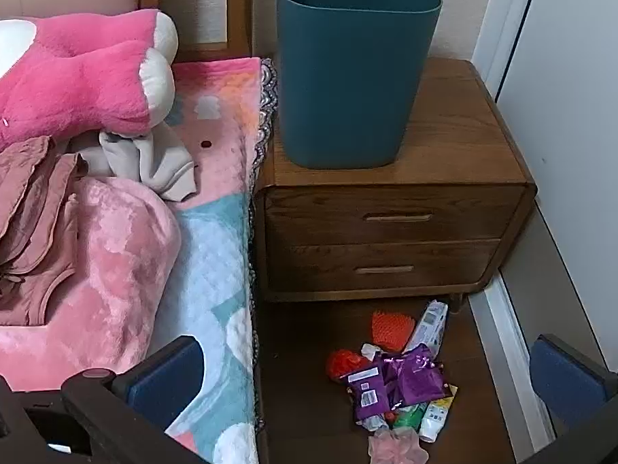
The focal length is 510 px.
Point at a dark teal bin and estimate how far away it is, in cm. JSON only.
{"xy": [356, 58], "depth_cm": 68.1}
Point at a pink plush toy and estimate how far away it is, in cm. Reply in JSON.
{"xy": [6, 79], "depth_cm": 59.4}
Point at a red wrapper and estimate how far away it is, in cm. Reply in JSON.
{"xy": [344, 365], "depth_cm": 113.7}
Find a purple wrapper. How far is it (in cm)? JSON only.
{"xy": [400, 378], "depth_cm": 111.7}
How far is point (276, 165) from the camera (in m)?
0.879
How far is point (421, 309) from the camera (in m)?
1.266
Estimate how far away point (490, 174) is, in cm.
91.0
